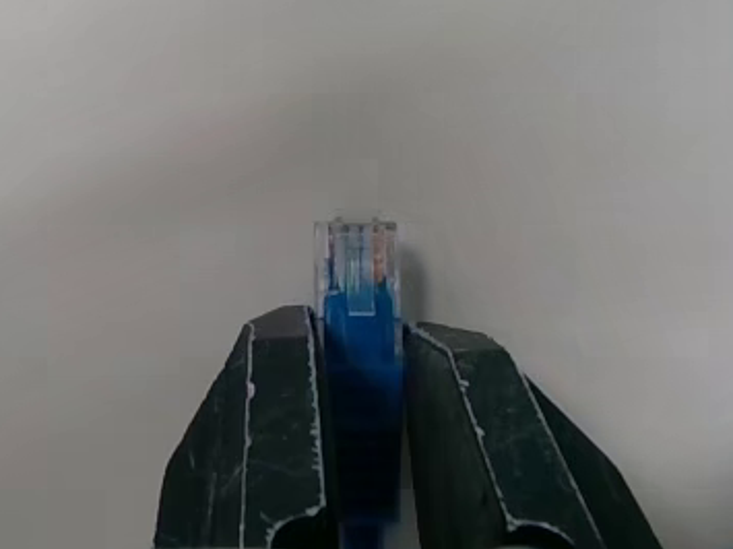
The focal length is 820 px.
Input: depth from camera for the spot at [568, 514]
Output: 64 mm
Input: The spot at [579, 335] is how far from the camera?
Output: 108 mm
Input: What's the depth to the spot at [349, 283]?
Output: 108 mm
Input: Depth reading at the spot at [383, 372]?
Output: 104 mm
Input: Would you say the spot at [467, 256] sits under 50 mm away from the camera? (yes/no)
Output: No
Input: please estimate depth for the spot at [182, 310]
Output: 105 mm
